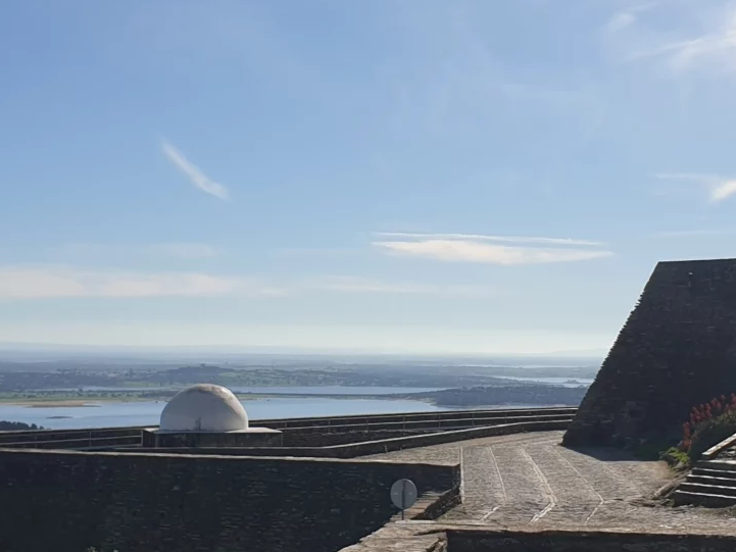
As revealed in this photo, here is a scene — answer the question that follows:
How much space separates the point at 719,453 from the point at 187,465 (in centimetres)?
953

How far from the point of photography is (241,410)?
2490 cm

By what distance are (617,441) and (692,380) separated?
272 centimetres

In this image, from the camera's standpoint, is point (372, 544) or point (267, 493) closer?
point (372, 544)

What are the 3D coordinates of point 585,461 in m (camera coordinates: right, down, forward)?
(4.82, 4.12, 21.19)

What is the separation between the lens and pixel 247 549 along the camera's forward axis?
56.1 feet

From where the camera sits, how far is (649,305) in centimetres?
2701

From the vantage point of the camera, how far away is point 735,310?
85.2 ft

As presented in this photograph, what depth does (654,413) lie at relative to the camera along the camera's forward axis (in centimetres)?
2520

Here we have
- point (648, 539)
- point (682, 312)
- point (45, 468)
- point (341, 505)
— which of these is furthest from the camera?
point (682, 312)

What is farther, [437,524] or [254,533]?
[254,533]

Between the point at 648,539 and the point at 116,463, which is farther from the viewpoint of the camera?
the point at 116,463

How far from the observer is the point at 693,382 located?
83.5 feet

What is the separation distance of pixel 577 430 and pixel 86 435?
1292 cm

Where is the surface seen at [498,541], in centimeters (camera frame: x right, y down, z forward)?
(96, 195, 703)

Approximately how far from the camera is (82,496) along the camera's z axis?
62.7 ft

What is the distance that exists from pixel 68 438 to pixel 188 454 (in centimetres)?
808

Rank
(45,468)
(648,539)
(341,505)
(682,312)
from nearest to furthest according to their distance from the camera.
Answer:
1. (648,539)
2. (341,505)
3. (45,468)
4. (682,312)

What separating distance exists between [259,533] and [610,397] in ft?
40.0

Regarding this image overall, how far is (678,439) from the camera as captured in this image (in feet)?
75.6

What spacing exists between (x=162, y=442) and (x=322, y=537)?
7981 millimetres

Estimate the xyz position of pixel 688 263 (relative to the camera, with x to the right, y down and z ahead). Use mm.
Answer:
(9079, -344, 26991)

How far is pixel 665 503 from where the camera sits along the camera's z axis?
14541 millimetres
